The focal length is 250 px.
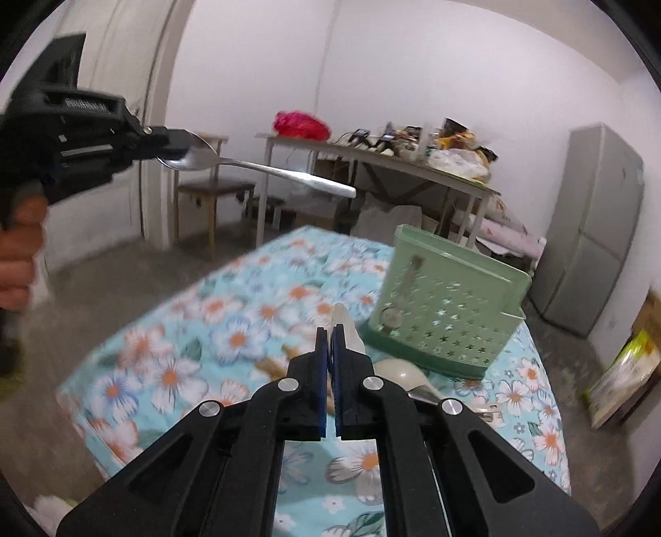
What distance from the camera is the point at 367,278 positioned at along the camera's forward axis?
0.424 meters

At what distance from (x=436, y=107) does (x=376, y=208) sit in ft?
4.215

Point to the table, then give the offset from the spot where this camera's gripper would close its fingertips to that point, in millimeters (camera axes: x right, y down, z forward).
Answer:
(174, 372), offset (-152, 61, 74)

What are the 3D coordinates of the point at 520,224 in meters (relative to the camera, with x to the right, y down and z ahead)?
(1.670, -0.419, 1.704)

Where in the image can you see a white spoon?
[347,326]

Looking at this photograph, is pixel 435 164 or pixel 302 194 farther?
pixel 302 194

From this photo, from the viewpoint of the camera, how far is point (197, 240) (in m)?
1.558

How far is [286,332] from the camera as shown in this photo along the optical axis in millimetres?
284

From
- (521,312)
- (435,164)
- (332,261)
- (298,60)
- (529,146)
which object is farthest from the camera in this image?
(298,60)

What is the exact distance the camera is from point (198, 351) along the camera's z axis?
0.762ft

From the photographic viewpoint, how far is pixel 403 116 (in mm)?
1911

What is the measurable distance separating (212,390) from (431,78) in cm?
258.7

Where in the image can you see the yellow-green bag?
[624,372]

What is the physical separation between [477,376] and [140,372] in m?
0.393

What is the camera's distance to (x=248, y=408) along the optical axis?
64 mm

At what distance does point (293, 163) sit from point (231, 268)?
1.573 meters

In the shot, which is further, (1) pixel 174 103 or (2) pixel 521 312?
(1) pixel 174 103

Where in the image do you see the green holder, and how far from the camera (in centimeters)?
(446,306), 24.6 centimeters

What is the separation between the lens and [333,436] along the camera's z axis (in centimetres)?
18.6

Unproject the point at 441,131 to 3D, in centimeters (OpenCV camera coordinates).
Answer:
(85.6, -107.0, 156.5)

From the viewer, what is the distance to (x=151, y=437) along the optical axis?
0.457 feet
